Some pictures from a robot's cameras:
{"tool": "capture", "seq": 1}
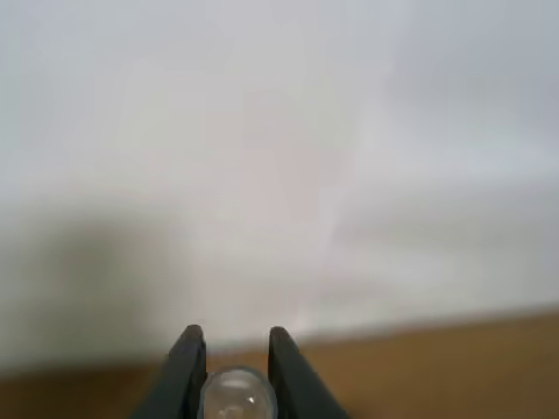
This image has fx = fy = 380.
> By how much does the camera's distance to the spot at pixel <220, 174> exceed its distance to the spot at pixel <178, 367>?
About 7.5 inches
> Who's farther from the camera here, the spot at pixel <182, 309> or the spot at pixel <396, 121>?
The spot at pixel <182, 309>
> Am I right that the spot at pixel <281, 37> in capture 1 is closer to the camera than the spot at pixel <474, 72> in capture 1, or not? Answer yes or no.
Yes
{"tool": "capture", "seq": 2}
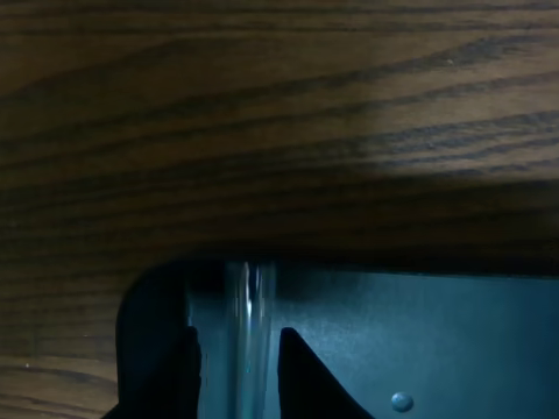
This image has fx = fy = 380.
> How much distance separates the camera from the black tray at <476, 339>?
About 5.6 inches
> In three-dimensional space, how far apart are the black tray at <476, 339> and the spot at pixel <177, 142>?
About 5.1 inches
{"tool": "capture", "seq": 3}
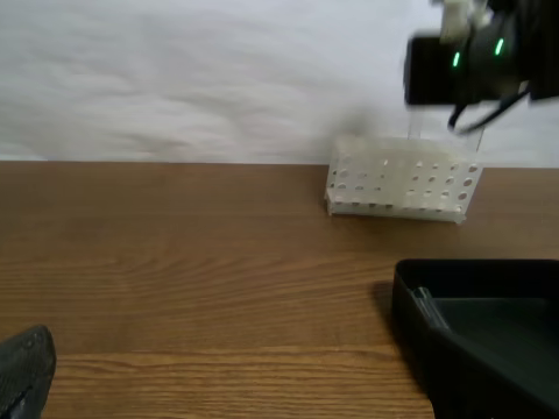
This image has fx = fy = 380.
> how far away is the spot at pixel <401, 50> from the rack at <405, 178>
About 8.7 inches
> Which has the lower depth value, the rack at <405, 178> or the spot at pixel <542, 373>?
The spot at pixel <542, 373>
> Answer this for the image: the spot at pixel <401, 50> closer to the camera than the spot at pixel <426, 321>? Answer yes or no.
No
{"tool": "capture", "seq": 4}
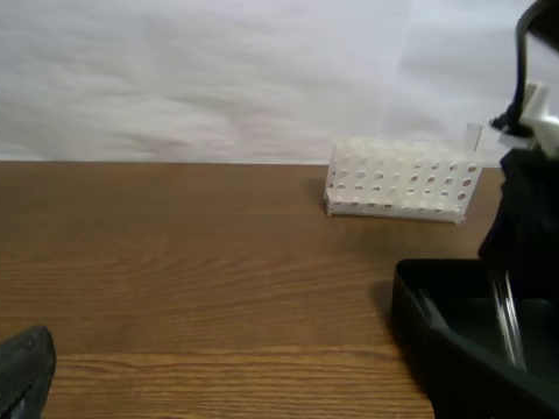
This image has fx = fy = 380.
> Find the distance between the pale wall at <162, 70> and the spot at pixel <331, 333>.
About 17.5 inches
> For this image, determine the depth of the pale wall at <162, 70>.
About 21.7 inches
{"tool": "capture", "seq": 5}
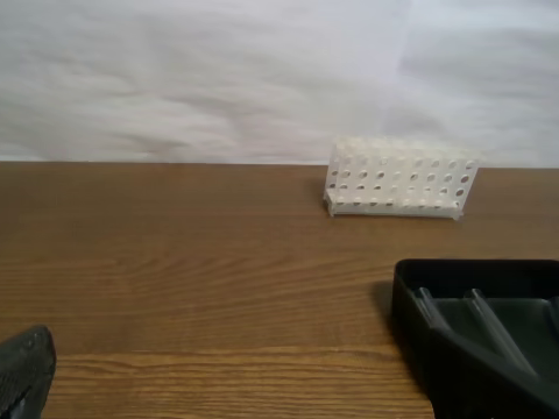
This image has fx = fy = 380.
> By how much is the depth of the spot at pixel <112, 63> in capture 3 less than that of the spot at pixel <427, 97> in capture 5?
3.7 inches
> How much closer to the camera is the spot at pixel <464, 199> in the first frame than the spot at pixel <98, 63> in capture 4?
7.4 inches
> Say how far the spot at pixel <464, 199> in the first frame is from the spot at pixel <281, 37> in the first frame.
About 9.1 inches
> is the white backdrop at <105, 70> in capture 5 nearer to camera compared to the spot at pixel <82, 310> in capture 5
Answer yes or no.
No
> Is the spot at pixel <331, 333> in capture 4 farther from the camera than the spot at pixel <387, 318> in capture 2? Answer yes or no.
Yes
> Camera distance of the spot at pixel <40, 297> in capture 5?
About 12.9 inches
